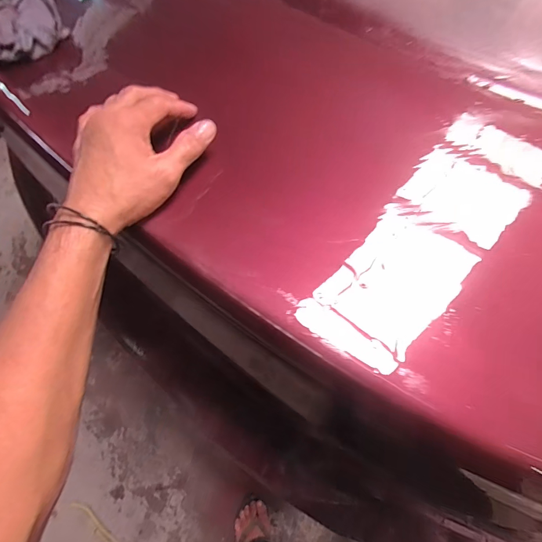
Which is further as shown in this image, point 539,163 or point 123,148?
point 539,163

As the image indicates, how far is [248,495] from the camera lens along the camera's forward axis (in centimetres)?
114.0

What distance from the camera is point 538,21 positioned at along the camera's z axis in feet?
1.080

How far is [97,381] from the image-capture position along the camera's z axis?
4.167 feet

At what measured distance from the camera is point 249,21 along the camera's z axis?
0.411 meters

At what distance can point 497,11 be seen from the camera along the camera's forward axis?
0.339 m

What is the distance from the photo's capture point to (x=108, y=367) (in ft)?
4.258

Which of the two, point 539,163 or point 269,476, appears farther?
point 269,476

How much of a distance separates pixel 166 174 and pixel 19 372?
17.5 centimetres

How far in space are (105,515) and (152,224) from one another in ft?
4.121

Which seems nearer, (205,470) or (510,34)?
(510,34)

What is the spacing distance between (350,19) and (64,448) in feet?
1.655

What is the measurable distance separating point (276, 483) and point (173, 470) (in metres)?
0.720

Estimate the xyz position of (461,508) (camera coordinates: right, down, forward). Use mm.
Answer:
(271, 335, 485)

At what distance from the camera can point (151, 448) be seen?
4.077 feet

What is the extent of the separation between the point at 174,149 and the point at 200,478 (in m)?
1.173

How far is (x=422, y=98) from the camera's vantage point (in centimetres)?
36.8

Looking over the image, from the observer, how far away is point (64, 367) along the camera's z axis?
25.1 cm

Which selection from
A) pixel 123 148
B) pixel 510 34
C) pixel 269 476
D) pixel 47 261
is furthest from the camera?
pixel 269 476

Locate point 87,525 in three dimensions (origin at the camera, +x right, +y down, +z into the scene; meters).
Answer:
(-0.566, 0.786, 1.115)

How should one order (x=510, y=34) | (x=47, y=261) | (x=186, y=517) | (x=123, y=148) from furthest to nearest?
1. (x=186, y=517)
2. (x=510, y=34)
3. (x=123, y=148)
4. (x=47, y=261)

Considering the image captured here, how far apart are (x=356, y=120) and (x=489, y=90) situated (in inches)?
5.50

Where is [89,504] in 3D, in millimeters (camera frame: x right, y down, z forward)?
(-591, 761, 1177)
